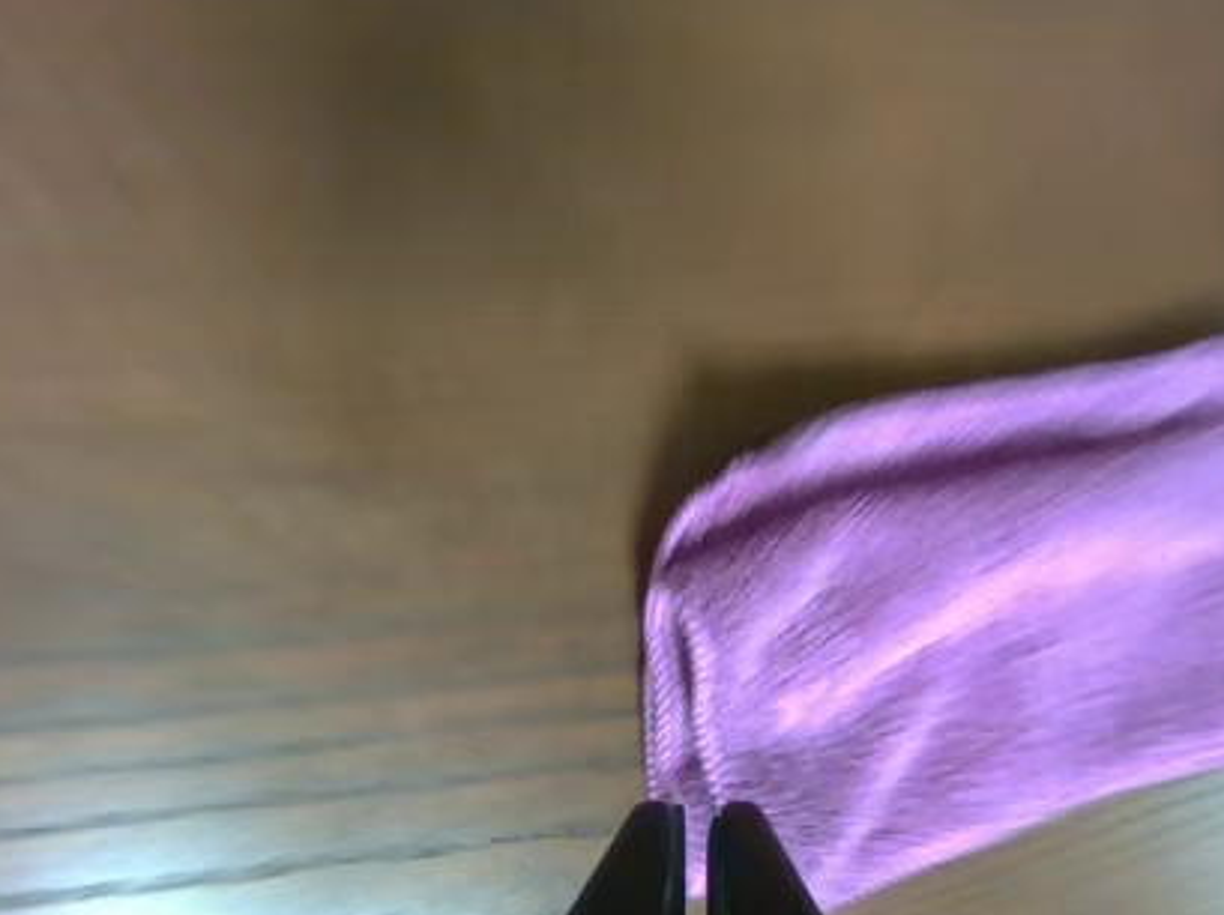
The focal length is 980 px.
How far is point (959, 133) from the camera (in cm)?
23.8
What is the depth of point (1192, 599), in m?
0.258
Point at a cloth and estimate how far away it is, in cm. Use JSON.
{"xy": [1057, 590], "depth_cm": 24.4}
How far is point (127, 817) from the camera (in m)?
0.185
